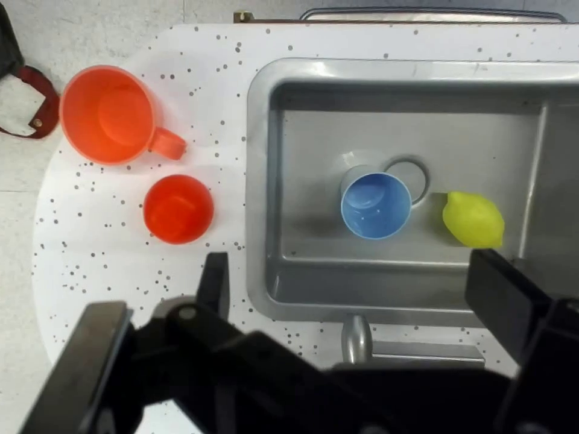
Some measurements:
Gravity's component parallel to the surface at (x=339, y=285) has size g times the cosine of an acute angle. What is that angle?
11°.

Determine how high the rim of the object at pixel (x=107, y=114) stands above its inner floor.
1.5 inches.

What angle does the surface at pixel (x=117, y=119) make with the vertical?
89°.

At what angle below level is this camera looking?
77°.

